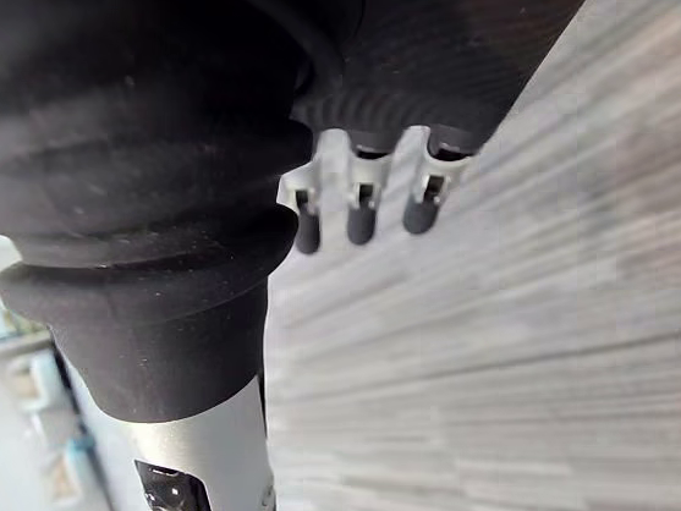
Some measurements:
<question>Of the spot at pixel [316, 64] and the spot at pixel [580, 18], which one is farther from the camera?</question>
<answer>The spot at pixel [580, 18]</answer>
<question>Of the spot at pixel [514, 484] and the spot at pixel [416, 410], which one is farther from the camera?</question>
<answer>The spot at pixel [416, 410]</answer>
<question>Of the spot at pixel [207, 331] and the spot at pixel [582, 264], which one is farther from the camera?</question>
<answer>The spot at pixel [582, 264]</answer>
<question>Give me the range from the camera to the spot at pixel [499, 402]. Give it in centimetres.</question>
<answer>67.9 cm</answer>
<question>What's the straight distance from the spot at pixel [499, 402] over to the spot at pixel [582, 264]? Give it in centimetres.</question>
<answer>29.5 cm</answer>
<question>Length of the straight line joining the spot at pixel [580, 18] and the spot at pixel [416, 410]? Give it in centimetres.</question>
<answer>73.7 cm</answer>
